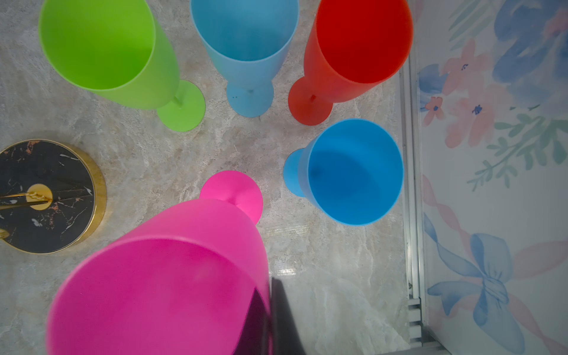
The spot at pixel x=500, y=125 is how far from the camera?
About 260 mm from the camera.
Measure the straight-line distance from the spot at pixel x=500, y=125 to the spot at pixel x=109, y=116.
About 551 mm, straight-line.
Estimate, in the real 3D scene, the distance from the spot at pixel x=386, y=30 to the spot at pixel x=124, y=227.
About 410 mm, straight-line.
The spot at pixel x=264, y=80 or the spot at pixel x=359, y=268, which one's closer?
The spot at pixel x=264, y=80 is closest.
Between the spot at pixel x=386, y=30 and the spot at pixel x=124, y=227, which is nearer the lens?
The spot at pixel x=386, y=30 sits closer.
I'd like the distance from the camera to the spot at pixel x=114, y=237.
Approximately 311 mm.
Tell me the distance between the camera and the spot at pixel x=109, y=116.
That's 306 mm.
